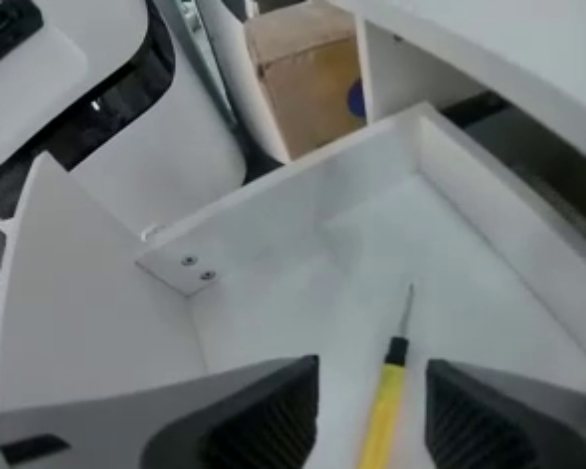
Q1. Determine whether the surface at [345, 114] is located at a distance greater than 20 cm from the camera.
A1. yes

Q2. I'd like the distance from the camera to the surface at [301, 14]. Use a full sentence.
A2. The z-distance from the camera to the surface at [301, 14] is 35.0 cm.

Q3. Compute the depth of the screwdriver in camera coordinates. Use a full sentence.
A3. Relative to the camera, the screwdriver sits at a depth of 20.7 cm.

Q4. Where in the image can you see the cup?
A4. I can't find the cup in this picture.

